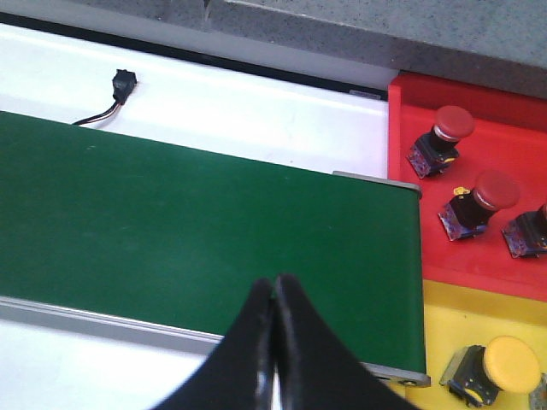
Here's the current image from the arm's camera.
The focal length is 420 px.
- Let's figure out how wide the yellow button at (511, 363) is.
- Approx. 3.7 cm
- Let's figure out how wide the red button at (455, 120) is.
- Approx. 3.5 cm
- If you measured straight from the red tray at (508, 141) to the red button at (455, 120) with a ruler, what would you get?
- Approx. 14.3 cm
